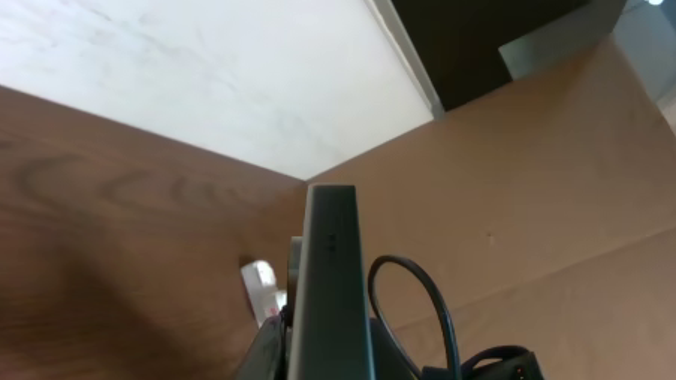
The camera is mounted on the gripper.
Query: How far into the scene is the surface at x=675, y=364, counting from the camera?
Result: 89.5 centimeters.
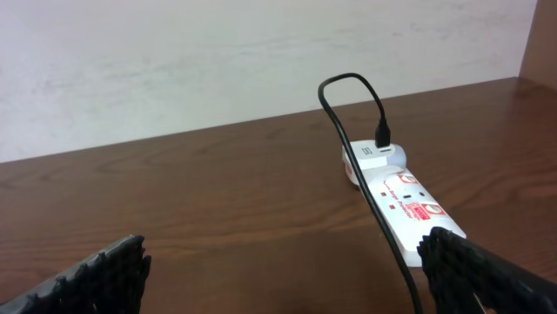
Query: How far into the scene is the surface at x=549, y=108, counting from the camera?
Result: 47.3 centimeters.
